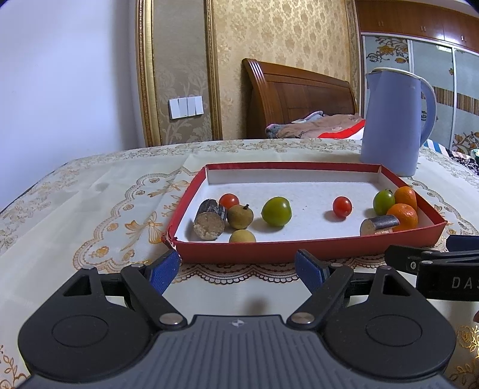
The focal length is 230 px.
Operator: If the tall blue kettle were nudged away from the picture's centre line, which way would it travel, left or right?
Robot: right
Operator: Making a collage where they overlap and the real depth order is kept, which of the green fruit at (x=277, y=214) or the tall blue kettle goes in front?
Robot: the green fruit
Operator: Does the tall blue kettle sit sideways between the green fruit at (x=277, y=214) and the image's left edge?
Robot: no
Operator: Copying the photo's arrangement of the orange at (x=404, y=195) and the green fruit at (x=277, y=214) onto a shelf, which side would the orange at (x=404, y=195) occupy, left or right?
Robot: right
Operator: Sorting objects by depth in ascending order, with depth measured from the camera, which comes first, the tall blue kettle or the green fruit at (x=277, y=214)?
Robot: the green fruit
Operator: Assuming grippers parked at each side edge of the image and the closer one picks things up, will the right gripper pick up the orange at (x=404, y=195)?
Robot: yes
